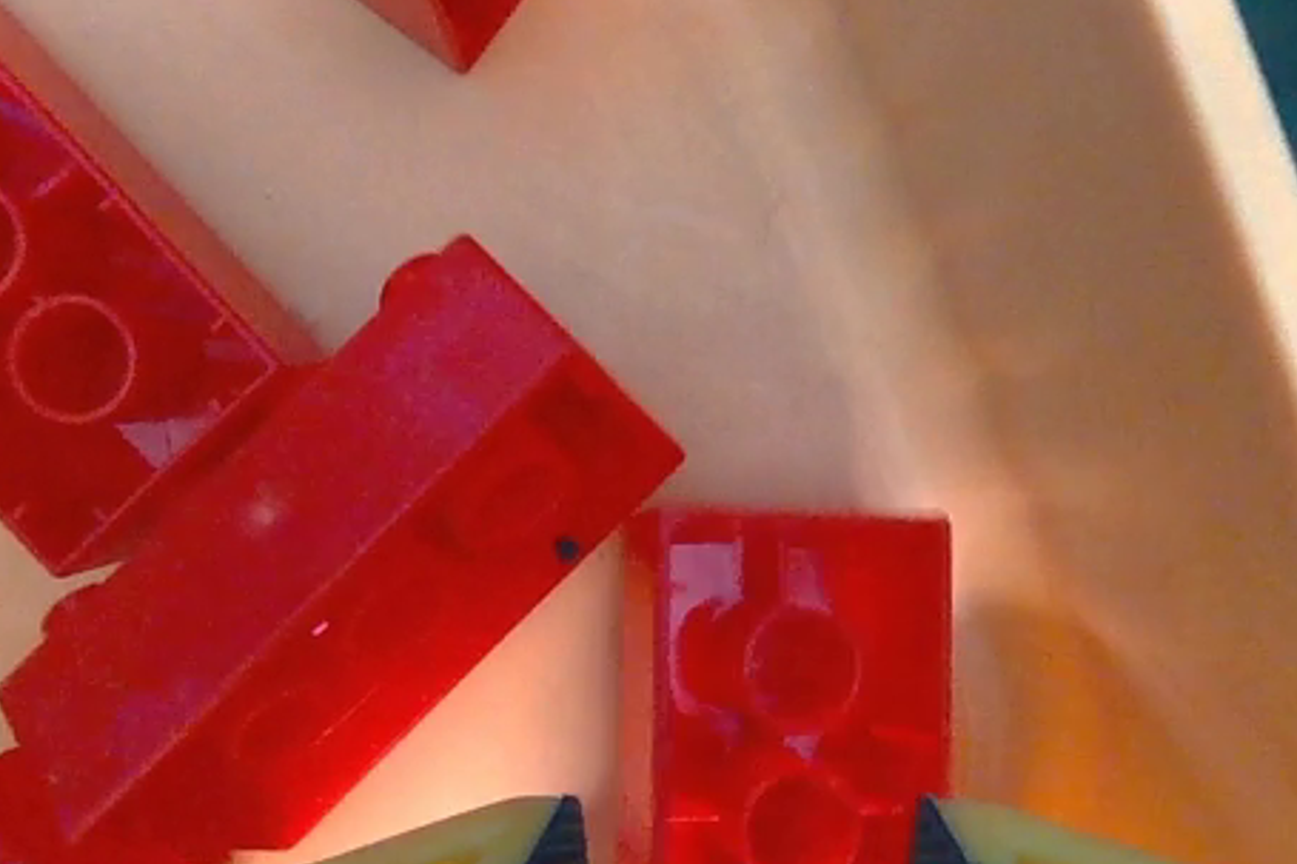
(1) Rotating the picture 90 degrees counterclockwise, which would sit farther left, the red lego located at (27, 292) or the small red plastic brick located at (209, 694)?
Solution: the red lego
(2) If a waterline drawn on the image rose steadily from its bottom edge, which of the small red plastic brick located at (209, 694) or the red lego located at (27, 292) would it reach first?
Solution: the small red plastic brick
